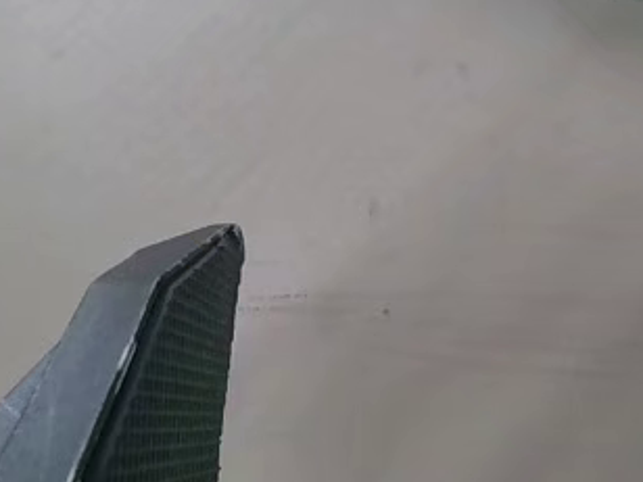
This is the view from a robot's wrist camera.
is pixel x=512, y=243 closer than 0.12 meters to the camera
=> No.
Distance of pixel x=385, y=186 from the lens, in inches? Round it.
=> It's about 7 inches away.
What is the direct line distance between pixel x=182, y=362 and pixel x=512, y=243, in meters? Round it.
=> 0.09 meters
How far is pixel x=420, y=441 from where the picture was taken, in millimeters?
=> Roughly 134 millimeters.
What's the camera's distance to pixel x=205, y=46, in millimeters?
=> 201 millimeters or so.
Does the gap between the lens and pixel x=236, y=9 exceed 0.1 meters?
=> Yes.
